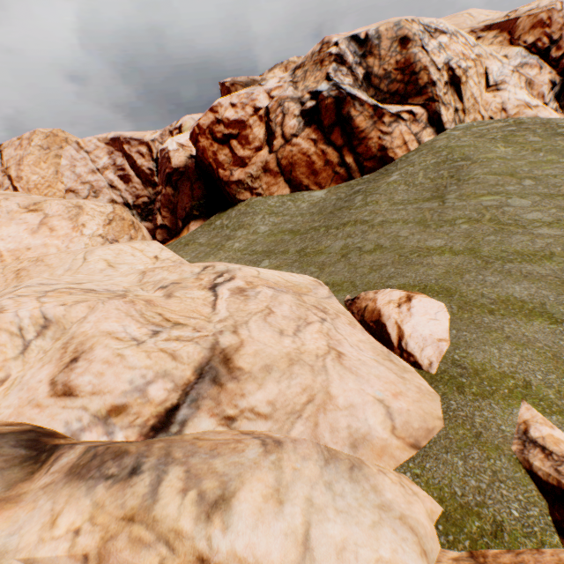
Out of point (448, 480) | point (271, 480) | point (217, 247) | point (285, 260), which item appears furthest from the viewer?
point (217, 247)

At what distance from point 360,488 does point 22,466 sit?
545cm

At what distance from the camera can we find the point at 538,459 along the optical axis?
4.49 meters

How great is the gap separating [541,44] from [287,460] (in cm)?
5464

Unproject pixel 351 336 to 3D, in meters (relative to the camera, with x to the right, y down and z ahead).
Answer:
(2.02, 1.59, 8.25)

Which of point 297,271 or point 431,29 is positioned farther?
point 431,29

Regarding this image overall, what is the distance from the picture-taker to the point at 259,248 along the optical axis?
69.1 ft

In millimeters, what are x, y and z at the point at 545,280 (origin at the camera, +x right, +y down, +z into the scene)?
(7875, -39, 8414)

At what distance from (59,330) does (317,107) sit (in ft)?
92.1

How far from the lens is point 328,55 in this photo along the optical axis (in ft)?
92.1

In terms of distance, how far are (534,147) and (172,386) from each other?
2637cm

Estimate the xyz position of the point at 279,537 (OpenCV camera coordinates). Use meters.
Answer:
(-0.03, 3.06, 3.38)

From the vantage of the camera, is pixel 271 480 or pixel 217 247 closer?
pixel 271 480

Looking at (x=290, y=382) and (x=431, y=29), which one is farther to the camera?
(x=431, y=29)

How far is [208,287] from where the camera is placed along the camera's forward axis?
32.6 ft

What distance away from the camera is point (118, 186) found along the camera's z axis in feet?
169

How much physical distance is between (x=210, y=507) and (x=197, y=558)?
1.64ft

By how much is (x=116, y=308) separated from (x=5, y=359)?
8.46 ft

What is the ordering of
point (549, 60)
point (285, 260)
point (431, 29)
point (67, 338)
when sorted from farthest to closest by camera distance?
point (549, 60) > point (431, 29) > point (285, 260) > point (67, 338)

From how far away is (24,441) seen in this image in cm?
507

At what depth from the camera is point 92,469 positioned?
4.23 meters

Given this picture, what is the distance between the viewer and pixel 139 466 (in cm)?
405

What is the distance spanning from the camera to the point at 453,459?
500 cm
